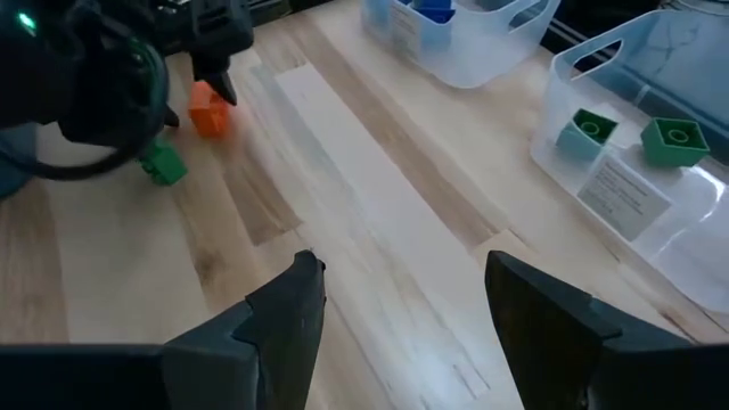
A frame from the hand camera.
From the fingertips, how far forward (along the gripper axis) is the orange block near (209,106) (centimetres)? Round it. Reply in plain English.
Measured along the approach axis, the fingertips are short of the orange block near (209,106) by 24 cm.
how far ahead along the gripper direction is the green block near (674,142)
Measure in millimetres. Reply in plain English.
The approach depth from the fingertips to the green block near (674,142) is about 188 mm.
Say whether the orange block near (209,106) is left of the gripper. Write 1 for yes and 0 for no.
1
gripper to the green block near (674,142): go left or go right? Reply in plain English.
For alignment with the green block near (674,142), the direction of travel is right.
